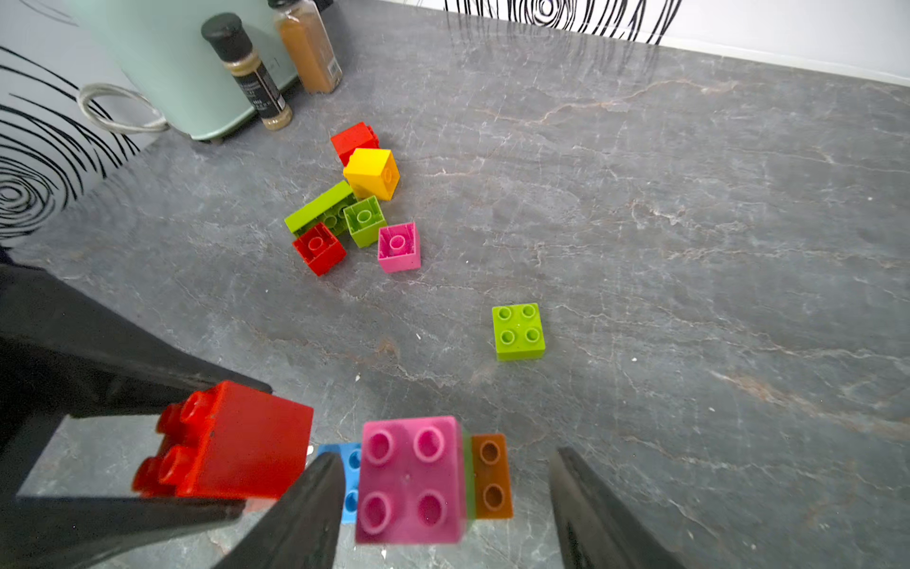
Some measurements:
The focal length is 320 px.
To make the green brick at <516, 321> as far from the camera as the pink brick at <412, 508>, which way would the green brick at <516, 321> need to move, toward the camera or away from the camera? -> toward the camera
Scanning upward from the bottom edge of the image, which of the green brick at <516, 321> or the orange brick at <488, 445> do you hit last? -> the green brick
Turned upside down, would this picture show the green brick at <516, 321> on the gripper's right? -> no
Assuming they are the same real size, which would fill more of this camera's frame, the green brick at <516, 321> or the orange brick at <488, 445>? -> the orange brick
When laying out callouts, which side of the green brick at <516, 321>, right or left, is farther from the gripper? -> right
